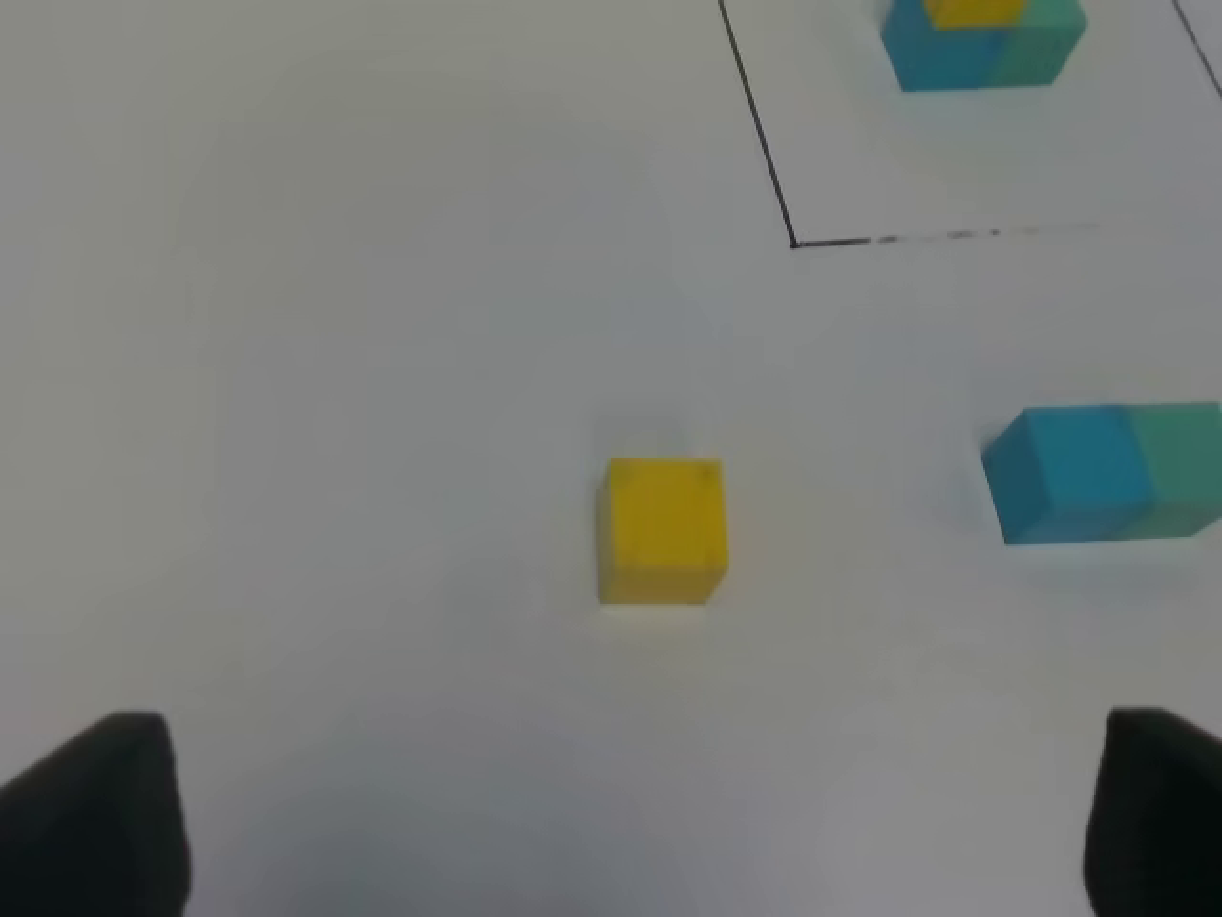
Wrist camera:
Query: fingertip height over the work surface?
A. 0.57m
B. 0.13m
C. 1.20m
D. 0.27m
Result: D
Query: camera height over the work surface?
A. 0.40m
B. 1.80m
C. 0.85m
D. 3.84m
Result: A
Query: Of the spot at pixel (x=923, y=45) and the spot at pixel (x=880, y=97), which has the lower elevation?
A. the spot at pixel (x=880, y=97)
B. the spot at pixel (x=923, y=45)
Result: A
